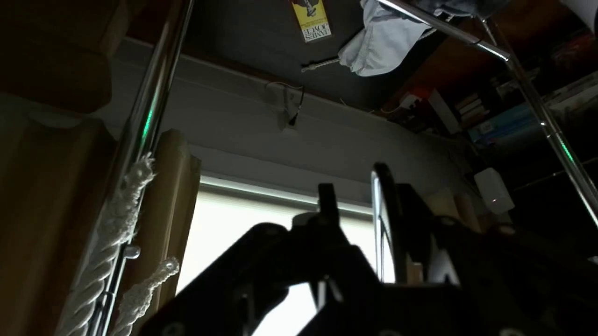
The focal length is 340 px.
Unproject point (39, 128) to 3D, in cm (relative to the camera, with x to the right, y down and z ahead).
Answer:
(-82.3, -12.7, 107.5)

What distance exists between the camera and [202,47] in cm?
120.4

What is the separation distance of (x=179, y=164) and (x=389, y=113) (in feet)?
4.332

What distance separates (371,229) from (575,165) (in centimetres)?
97.8

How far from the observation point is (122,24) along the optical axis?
112.6 centimetres

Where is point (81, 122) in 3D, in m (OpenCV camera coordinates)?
(-0.721, -0.151, 1.121)

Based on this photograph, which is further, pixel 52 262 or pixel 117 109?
pixel 117 109

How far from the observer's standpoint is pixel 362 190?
161.6cm

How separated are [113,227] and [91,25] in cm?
101.4

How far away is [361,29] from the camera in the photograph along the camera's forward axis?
1147mm

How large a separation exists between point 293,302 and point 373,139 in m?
1.031

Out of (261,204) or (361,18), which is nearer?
(361,18)

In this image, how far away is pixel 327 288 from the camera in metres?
0.099

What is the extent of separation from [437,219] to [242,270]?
0.073 m

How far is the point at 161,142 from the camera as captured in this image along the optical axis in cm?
114.3

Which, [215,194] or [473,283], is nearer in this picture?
[473,283]

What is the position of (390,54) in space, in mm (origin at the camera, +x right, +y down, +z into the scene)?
(291, -378, 1127)

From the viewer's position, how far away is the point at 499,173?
5.517 ft

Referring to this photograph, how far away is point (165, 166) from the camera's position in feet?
3.578

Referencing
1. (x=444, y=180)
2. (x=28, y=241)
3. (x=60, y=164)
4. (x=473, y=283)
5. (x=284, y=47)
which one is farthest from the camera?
(x=444, y=180)

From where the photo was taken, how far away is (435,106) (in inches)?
74.91

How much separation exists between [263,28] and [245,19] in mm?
66

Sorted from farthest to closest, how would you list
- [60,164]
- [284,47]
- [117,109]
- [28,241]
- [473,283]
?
1. [117,109]
2. [284,47]
3. [60,164]
4. [28,241]
5. [473,283]
